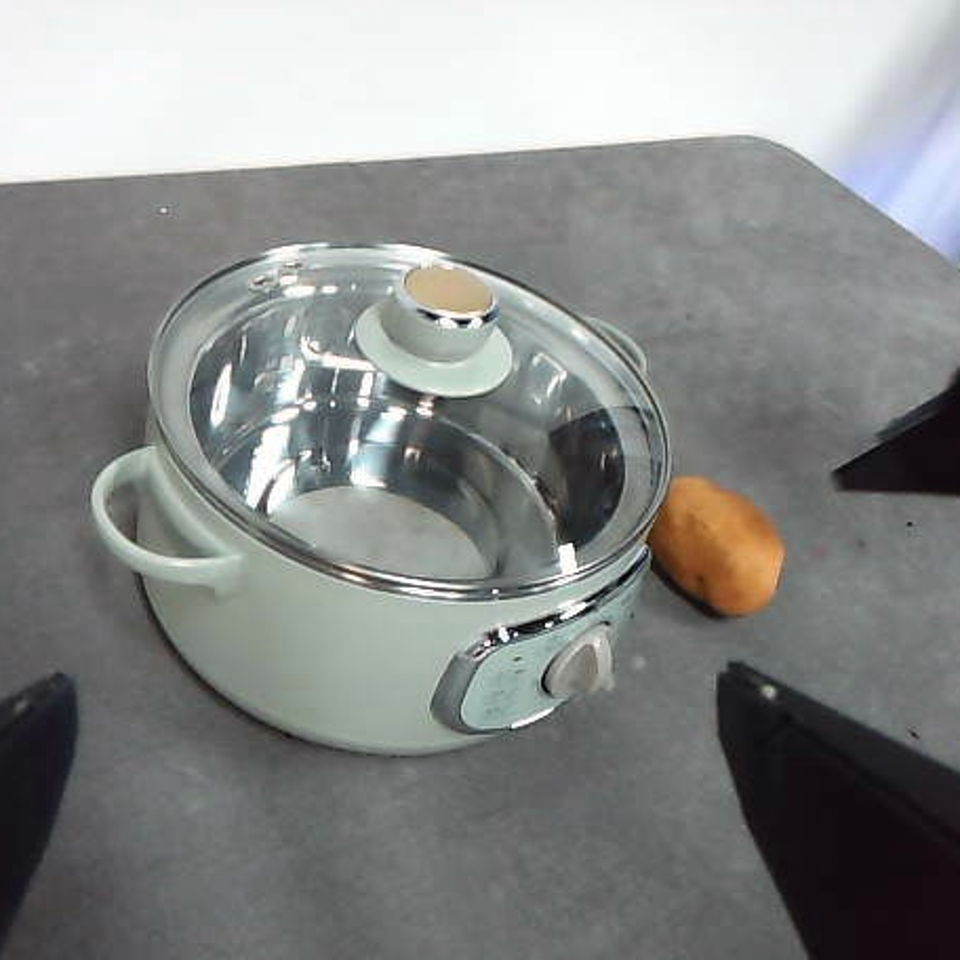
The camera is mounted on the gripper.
fingers to the lid near (x=405, y=420) forward along the gripper's axis = 41.0 cm
fingertips → the pot near (x=398, y=474) = 43.5 cm
the potato near (x=716, y=546) distance (gripper tips) = 44.9 cm
the lid near (x=405, y=420) side-to-side offset relative to the gripper = Right by 0.4 cm
